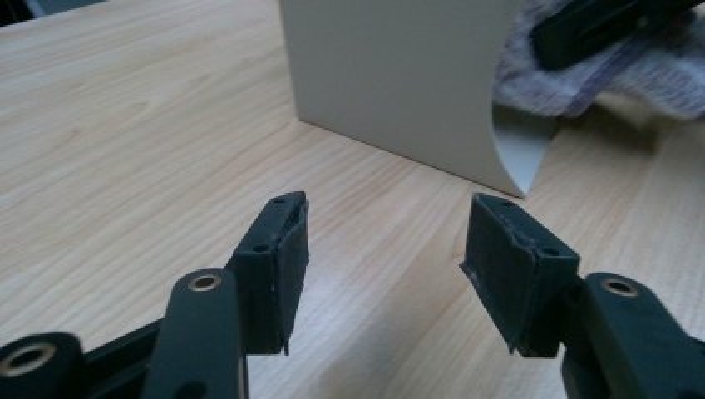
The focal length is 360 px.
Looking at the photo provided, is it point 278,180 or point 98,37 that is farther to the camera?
point 98,37

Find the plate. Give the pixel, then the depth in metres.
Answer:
(399, 75), 0.177 metres

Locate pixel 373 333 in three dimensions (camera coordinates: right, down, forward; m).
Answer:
(0.007, 0.048, 0.129)

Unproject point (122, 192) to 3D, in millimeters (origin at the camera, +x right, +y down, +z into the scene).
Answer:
(-117, -4, 182)

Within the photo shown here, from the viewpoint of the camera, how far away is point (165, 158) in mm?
200

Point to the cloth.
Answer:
[607, 67]

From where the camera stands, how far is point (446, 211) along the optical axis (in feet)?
0.554

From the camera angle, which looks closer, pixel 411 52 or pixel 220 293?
pixel 220 293

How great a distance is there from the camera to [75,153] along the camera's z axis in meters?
0.204

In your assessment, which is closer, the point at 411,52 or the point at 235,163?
the point at 411,52

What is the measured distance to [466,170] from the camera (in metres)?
0.182

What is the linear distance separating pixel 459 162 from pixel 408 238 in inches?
2.06

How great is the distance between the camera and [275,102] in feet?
0.784

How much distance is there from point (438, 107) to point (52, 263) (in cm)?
18.6

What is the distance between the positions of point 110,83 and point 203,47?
0.259 ft

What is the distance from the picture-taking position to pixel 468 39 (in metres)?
0.151

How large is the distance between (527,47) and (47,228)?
0.240m

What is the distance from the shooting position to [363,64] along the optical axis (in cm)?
18.3

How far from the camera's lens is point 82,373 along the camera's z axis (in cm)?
5.5

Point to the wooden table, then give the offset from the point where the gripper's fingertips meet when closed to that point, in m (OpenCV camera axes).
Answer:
(125,107), offset (-0.161, -0.064, 0.127)
